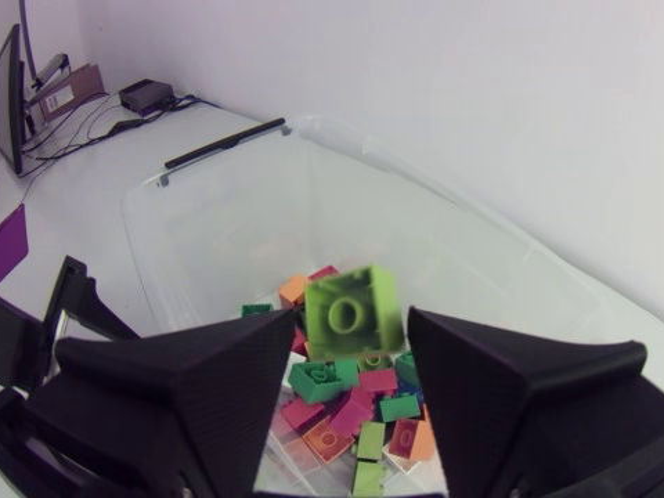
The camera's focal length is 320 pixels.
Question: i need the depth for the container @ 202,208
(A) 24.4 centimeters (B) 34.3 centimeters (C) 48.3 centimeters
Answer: A

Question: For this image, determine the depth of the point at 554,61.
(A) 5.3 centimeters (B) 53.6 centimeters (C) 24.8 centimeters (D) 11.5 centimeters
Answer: C

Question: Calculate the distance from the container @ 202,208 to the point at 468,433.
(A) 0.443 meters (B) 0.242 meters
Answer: B

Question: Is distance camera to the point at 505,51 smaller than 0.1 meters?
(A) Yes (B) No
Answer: B

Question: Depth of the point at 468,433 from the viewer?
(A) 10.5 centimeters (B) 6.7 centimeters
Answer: B

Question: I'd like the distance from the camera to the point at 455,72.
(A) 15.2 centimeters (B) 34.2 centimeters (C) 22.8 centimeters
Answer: B

